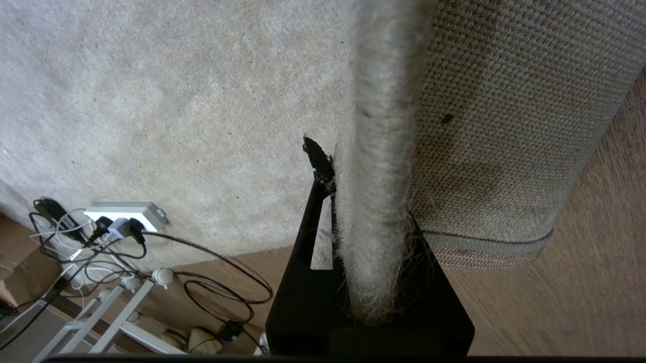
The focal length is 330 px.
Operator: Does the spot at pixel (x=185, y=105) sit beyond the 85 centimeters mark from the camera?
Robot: no
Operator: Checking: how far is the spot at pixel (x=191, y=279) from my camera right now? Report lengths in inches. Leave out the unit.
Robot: 36.9
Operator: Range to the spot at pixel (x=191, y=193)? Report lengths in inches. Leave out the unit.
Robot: 24.0
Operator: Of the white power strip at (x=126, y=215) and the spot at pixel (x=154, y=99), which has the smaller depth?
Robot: spot at pixel (x=154, y=99)
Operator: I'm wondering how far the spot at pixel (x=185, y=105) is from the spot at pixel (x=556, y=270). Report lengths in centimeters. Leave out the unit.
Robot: 54.6
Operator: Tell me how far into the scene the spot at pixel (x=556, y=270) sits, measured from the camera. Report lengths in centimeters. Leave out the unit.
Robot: 43.5
